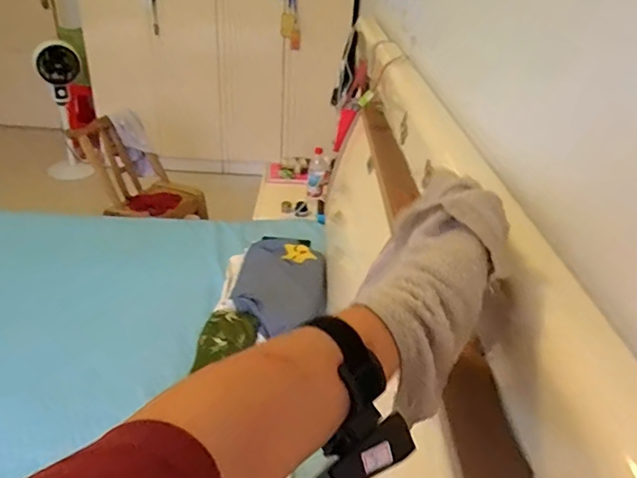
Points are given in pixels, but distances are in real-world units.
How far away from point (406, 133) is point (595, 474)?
76.4 cm

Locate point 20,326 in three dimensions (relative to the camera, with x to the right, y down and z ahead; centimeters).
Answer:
(-107.5, 31.8, 183.3)

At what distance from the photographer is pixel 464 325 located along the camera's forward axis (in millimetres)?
400

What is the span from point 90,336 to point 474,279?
1.891 m

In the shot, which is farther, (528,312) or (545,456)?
(528,312)

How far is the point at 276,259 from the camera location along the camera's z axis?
62.26 inches

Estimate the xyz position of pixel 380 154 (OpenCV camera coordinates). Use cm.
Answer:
(19.1, -25.7, 155.3)

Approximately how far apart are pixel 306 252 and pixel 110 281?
85.0cm

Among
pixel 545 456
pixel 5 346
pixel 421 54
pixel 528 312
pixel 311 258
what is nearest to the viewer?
pixel 545 456

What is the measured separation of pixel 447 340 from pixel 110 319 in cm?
183.8

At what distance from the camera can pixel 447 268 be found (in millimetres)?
407

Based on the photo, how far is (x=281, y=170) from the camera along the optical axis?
224.6 cm

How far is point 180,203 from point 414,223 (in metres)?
2.306

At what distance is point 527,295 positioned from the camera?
44.6cm

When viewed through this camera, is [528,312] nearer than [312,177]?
Yes

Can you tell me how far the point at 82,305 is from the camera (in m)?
1.918

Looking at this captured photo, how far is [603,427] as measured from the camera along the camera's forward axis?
1.200 ft

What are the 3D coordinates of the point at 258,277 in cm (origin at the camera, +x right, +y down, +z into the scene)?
(-18.9, 11.9, 158.8)

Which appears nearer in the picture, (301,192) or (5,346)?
(5,346)

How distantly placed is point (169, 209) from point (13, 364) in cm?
106.8

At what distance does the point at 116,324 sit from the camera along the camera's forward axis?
1.981 meters

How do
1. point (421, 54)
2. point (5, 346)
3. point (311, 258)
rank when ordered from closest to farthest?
point (421, 54) → point (311, 258) → point (5, 346)

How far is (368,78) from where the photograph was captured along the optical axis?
165.8cm
